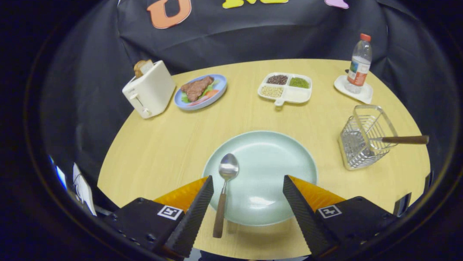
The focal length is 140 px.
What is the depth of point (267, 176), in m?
0.226
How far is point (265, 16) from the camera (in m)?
0.532
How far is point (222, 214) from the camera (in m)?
0.152
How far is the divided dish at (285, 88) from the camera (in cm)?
42.0
